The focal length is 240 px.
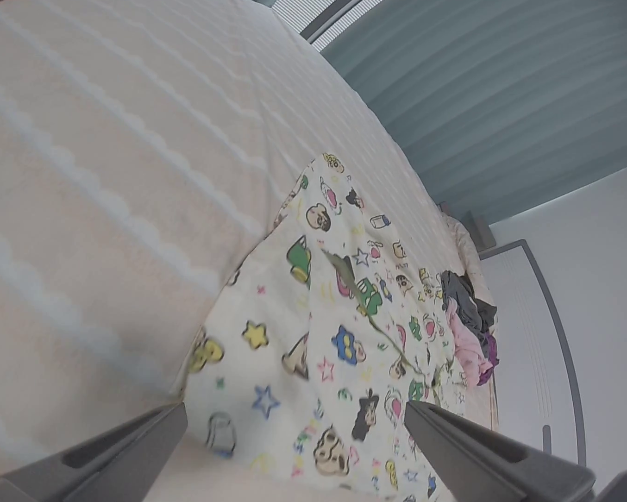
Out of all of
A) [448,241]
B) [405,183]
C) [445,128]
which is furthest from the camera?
[445,128]

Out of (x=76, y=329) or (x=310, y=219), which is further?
(x=310, y=219)

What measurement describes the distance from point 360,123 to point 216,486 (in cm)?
92.8

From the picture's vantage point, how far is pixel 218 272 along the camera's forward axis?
0.175 metres

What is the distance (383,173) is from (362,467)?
2.291 feet

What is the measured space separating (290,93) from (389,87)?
1151mm

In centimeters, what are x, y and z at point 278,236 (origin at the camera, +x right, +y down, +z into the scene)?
(-3.5, -1.5, 23.9)

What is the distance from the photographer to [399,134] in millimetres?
1452

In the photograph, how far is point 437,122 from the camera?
1.337 m

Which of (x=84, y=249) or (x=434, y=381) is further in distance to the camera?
(x=434, y=381)

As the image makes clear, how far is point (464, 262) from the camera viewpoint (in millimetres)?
1186

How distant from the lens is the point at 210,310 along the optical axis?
155 millimetres

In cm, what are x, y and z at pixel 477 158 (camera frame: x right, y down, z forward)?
(108.9, -64.8, 141.8)

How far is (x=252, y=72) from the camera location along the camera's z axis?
1.241ft

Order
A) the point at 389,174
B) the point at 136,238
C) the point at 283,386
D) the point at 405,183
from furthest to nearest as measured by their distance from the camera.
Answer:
the point at 405,183
the point at 389,174
the point at 283,386
the point at 136,238

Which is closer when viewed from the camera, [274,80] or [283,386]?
[283,386]

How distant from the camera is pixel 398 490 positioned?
20.8 cm

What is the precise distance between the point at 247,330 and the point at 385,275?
0.300 m

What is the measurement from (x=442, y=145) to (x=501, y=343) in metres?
1.241

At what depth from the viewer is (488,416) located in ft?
2.678

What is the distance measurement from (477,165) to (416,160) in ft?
1.421

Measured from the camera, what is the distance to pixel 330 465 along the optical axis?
0.161 m

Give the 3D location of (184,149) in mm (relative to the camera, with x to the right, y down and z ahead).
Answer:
(-118, -99, 202)
